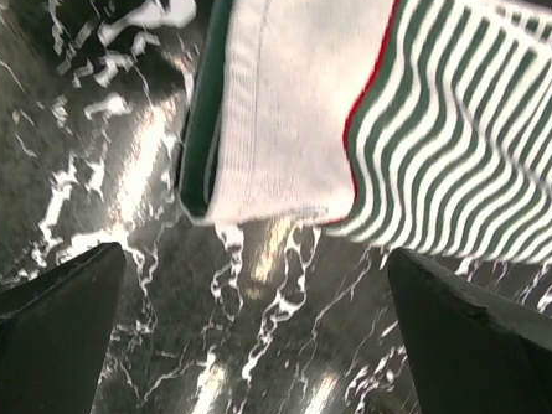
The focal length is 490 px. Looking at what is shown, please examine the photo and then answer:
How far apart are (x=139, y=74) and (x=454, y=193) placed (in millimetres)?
228

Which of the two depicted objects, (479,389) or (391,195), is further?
(391,195)

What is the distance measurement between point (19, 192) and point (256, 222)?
134 millimetres

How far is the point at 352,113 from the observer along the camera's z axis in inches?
11.20

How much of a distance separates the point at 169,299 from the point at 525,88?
11.12 inches

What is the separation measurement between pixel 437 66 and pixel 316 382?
254 mm

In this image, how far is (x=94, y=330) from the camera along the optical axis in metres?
0.124

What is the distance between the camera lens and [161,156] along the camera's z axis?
0.261 meters

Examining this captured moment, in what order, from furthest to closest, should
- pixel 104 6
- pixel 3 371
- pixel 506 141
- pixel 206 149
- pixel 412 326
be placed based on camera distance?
pixel 506 141, pixel 206 149, pixel 104 6, pixel 412 326, pixel 3 371

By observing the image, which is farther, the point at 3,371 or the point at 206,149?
the point at 206,149

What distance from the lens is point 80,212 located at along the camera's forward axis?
10.06 inches

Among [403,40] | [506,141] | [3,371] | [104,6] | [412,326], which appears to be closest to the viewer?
[3,371]

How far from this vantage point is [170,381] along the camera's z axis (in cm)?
33.0

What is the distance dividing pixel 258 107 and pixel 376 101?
0.083 meters

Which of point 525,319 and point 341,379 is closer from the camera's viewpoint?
point 525,319

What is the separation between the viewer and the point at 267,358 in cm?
35.7

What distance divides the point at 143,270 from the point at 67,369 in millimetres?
182

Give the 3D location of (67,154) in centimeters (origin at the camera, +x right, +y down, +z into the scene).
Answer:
(-10.6, -2.7, 24.1)

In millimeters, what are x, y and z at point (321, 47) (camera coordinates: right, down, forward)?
(25, -86, 259)

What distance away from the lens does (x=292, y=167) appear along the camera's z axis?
0.253m

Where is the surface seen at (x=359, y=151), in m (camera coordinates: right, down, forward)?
(0.050, -0.034, 0.294)

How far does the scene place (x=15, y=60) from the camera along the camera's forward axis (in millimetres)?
214

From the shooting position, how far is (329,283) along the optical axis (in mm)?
349
